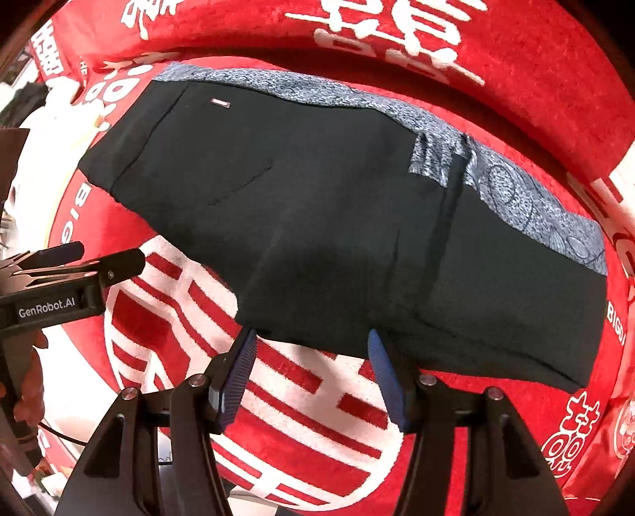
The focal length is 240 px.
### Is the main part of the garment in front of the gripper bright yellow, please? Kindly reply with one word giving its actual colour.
Black

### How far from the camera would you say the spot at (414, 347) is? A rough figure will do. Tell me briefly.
Somewhere near 14 cm.

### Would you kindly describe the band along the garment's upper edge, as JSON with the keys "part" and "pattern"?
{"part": "band along the upper edge", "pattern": "grey and dark mottled print"}

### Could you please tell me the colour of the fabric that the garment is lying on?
Red with white markings

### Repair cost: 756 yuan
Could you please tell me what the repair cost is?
The repair cost is 756 yuan.

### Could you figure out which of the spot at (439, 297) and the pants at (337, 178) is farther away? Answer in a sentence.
My answer is the pants at (337, 178).

